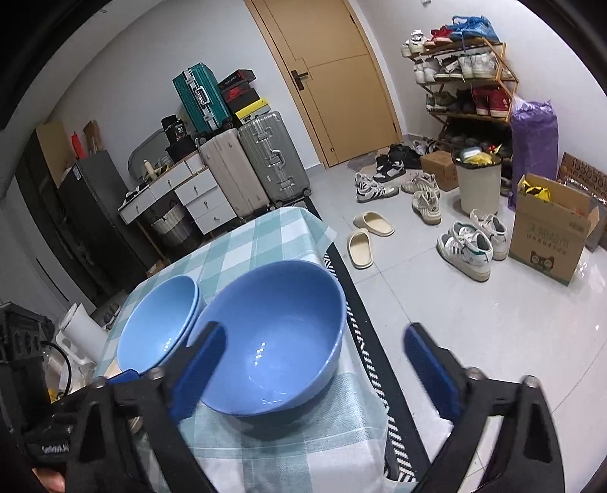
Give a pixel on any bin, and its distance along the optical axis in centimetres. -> (478, 182), 98.4 cm
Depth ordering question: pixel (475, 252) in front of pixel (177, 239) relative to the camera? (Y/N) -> Y
